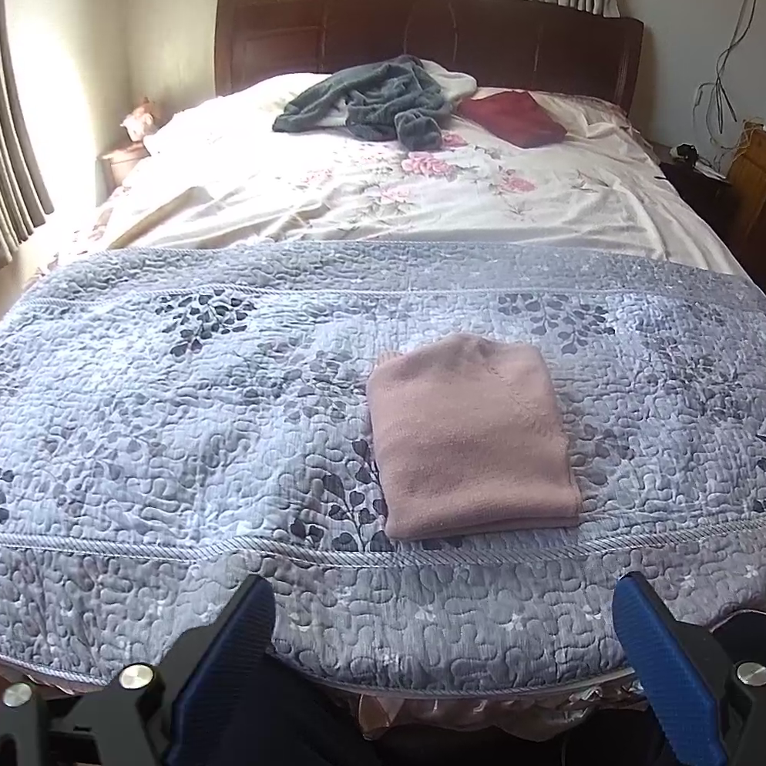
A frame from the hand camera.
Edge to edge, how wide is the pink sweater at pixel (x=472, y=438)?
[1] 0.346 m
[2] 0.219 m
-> [2] 0.219 m
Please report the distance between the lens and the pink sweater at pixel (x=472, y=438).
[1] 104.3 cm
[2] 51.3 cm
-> [2] 51.3 cm
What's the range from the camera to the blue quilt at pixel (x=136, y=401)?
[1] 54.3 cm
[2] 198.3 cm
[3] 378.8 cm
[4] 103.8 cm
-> [1] 54.3 cm
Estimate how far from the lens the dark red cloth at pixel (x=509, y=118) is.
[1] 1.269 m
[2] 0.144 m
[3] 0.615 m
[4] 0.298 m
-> [1] 1.269 m
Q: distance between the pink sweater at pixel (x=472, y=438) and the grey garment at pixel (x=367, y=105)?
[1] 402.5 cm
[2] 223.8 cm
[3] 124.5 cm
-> [3] 124.5 cm
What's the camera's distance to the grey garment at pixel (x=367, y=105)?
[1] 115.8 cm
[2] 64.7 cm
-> [1] 115.8 cm
